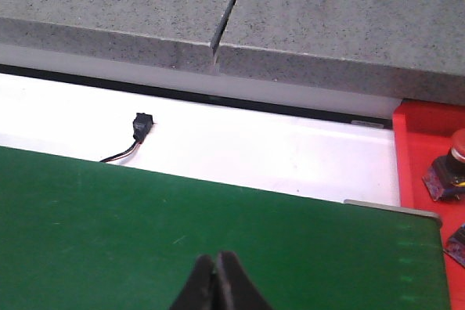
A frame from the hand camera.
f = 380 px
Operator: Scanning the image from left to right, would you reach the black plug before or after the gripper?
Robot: before
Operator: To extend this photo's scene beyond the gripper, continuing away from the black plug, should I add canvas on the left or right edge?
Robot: right
